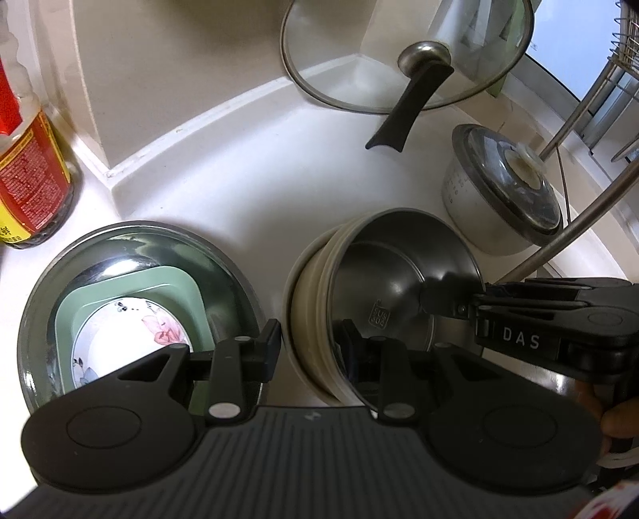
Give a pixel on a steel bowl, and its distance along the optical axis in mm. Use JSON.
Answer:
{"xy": [398, 275], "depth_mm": 192}

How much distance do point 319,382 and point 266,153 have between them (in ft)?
0.931

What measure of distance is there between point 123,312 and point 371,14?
1.817 ft

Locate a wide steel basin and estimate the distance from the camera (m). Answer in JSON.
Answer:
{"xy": [131, 247], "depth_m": 0.217}

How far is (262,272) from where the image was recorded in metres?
0.264

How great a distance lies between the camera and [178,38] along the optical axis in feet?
0.583

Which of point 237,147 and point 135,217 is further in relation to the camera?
point 237,147

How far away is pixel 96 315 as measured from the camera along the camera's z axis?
0.185 m

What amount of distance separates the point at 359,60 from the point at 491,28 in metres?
0.248

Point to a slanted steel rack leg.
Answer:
(576, 223)

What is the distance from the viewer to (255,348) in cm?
10.2

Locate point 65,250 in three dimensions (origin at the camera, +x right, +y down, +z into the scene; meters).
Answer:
(-0.210, -0.003, 0.190)

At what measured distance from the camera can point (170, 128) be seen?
0.806ft

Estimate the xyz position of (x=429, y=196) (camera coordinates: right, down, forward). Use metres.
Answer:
(0.156, -0.078, 0.372)

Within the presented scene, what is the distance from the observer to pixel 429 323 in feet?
0.639

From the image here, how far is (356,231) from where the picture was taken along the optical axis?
0.449 feet

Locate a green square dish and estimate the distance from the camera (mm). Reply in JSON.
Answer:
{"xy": [131, 287], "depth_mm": 216}

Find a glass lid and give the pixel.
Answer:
[407, 52]

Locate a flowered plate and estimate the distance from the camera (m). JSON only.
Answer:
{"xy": [128, 335], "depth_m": 0.194}

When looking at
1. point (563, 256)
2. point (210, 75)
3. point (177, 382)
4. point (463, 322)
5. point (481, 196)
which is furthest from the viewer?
point (563, 256)

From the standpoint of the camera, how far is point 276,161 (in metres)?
0.337

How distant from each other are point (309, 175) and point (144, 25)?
9.49 inches

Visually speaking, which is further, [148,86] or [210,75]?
[210,75]
